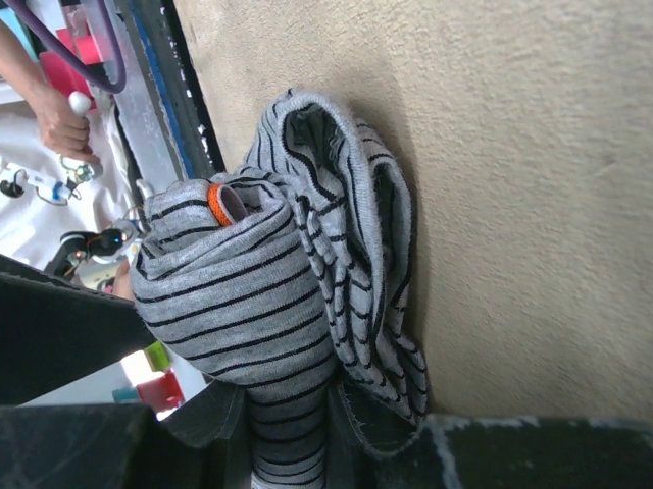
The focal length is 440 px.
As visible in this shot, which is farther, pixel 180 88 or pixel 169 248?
pixel 180 88

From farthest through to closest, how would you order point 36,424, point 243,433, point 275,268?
point 275,268
point 243,433
point 36,424

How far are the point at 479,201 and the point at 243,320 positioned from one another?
5.7 cm

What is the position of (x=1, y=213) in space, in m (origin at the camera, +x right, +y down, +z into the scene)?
(-0.725, -0.069, 0.936)

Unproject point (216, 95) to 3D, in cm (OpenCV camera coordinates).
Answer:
(-4.6, -6.2, 18.2)

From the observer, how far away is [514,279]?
68 millimetres

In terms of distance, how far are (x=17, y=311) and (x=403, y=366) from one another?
0.382 feet

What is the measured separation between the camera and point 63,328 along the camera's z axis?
0.135m

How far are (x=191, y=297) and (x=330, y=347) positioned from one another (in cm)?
3.5

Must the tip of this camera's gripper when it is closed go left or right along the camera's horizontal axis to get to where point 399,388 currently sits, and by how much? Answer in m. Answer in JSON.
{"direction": "right", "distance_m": 0.028}

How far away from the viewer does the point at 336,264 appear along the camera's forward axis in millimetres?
94

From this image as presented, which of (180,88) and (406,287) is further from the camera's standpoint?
(180,88)

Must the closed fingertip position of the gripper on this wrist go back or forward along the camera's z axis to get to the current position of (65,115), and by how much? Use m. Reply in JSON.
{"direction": "forward", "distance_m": 0.640}

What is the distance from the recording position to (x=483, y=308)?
7.8 cm

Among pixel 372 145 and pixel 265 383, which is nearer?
pixel 372 145

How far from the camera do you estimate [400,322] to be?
10.1 centimetres

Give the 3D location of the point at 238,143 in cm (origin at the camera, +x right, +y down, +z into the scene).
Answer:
(-3.6, -4.1, 17.8)

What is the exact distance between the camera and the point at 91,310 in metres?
0.135

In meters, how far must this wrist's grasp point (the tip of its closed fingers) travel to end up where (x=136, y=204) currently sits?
0.965

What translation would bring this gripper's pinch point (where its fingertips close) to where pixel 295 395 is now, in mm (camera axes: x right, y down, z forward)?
(4, -2, -41)

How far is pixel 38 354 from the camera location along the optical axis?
0.135 metres

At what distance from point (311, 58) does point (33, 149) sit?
1.080 metres

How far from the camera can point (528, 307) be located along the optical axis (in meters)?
0.068

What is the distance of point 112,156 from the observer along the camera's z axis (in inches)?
39.25

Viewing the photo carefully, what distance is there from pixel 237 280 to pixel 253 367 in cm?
2.1

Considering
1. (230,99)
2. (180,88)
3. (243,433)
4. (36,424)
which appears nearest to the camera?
(36,424)

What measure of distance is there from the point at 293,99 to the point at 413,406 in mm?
75
